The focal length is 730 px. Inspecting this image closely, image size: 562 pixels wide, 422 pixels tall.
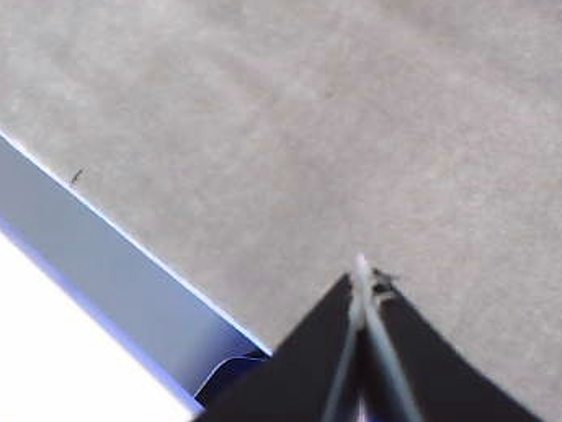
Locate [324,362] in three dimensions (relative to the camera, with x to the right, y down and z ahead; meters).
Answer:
(0.006, 0.020, 0.098)

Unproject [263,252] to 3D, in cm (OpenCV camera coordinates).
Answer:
(-0.8, 2.0, 36.9)

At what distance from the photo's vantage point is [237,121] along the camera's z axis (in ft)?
1.303

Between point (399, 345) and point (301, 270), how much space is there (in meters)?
0.258

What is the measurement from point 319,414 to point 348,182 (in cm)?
28.1

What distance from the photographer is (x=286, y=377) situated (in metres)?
0.094

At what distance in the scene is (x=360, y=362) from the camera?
118 mm

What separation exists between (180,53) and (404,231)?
0.563 ft

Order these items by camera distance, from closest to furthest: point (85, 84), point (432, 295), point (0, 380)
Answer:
point (432, 295) → point (0, 380) → point (85, 84)

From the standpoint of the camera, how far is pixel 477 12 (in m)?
0.364

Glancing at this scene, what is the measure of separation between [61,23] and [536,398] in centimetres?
34.6

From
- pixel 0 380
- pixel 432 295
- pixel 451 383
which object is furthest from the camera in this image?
pixel 0 380

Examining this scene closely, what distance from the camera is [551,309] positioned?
12.27 inches

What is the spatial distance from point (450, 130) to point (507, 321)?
0.095m

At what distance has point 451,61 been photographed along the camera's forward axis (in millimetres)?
362

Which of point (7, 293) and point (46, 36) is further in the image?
point (46, 36)

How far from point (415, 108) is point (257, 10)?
0.378 ft

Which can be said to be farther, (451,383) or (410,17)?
(410,17)

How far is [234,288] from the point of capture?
370 mm

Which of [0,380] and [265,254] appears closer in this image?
[265,254]

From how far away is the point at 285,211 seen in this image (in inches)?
14.63

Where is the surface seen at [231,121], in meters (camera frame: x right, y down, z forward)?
(-0.027, -0.048, 0.398)

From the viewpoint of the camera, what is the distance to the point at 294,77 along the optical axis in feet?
1.286
